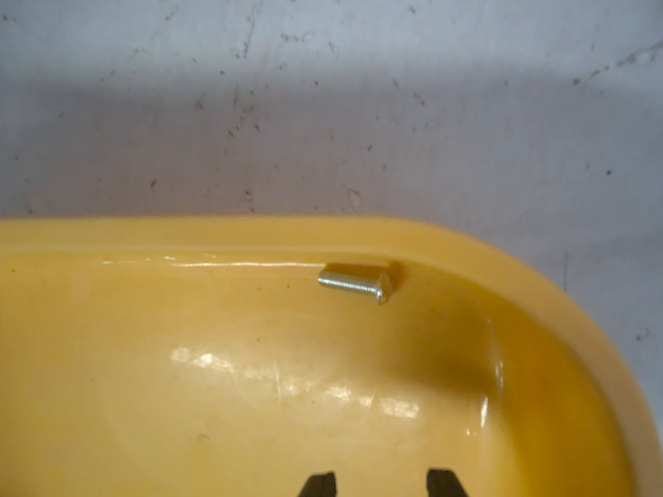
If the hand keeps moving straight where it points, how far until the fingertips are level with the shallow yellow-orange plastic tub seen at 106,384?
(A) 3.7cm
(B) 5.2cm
B

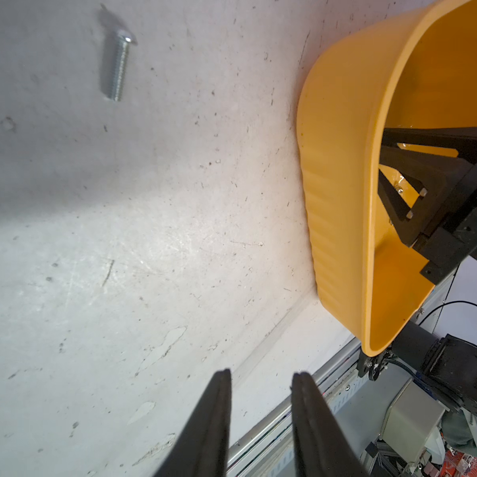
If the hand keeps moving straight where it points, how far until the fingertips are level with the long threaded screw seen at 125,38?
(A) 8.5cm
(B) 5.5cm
B

